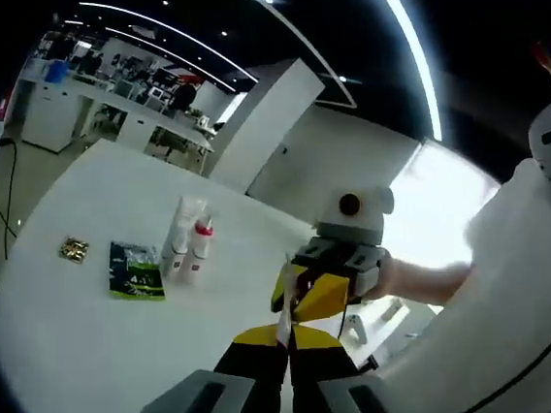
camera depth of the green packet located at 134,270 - 0.33 m
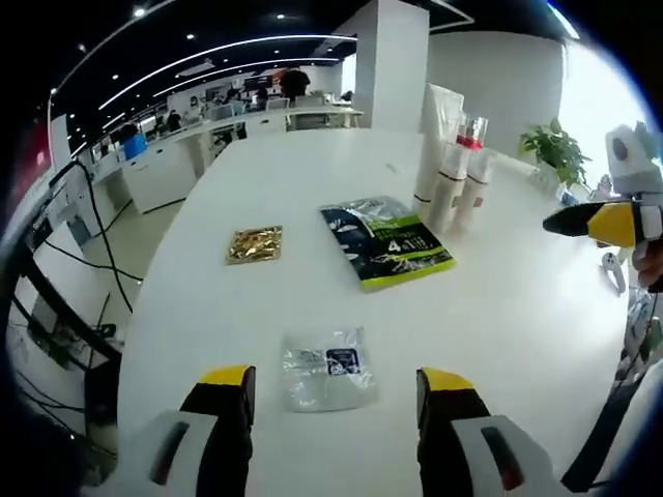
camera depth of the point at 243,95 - 3.11 m
